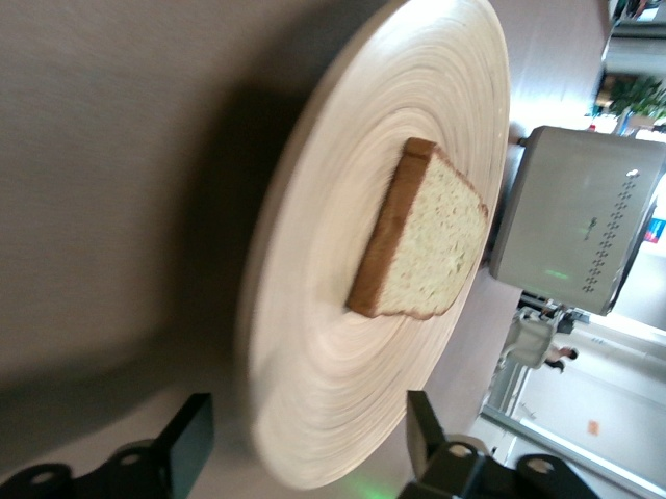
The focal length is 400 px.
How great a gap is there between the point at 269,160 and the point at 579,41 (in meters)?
0.786

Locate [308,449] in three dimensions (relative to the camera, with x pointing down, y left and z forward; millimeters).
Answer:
(109, 15, 223)

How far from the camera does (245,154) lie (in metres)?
0.163

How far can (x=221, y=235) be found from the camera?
166 mm

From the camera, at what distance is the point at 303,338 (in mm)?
214

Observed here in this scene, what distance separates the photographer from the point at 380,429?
32.6cm

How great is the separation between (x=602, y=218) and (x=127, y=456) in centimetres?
58.1

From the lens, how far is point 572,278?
55.4cm

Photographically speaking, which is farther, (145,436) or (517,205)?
(517,205)

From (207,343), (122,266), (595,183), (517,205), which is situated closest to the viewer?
(122,266)

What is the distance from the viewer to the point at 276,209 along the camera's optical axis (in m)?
0.128

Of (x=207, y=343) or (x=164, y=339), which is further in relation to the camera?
(x=207, y=343)

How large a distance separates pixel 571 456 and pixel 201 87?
151.1 centimetres

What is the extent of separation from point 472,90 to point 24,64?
25.0 cm

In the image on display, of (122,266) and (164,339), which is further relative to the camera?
(164,339)

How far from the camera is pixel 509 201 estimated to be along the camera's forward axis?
23.00 inches

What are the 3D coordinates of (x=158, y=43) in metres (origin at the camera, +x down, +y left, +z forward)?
(-0.064, 0.054, 0.121)

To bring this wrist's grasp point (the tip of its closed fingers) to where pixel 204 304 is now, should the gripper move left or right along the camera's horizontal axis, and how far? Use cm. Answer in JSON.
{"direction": "left", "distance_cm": 4.5}

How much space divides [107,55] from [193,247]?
70mm

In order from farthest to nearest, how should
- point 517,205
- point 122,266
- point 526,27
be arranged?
point 517,205 > point 526,27 > point 122,266

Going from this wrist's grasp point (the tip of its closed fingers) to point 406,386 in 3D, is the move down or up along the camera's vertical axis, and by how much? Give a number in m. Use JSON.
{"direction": "down", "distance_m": 0.054}

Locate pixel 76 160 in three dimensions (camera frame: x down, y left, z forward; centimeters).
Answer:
(-2.6, 7.3, 11.3)

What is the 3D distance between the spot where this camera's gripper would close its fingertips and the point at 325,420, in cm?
9.3

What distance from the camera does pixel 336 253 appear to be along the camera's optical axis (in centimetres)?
22.5

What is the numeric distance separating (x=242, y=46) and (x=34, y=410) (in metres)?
0.140

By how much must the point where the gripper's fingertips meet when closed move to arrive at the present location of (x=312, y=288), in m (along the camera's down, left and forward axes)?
(-0.044, 0.002, 0.049)

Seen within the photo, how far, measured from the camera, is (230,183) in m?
0.161
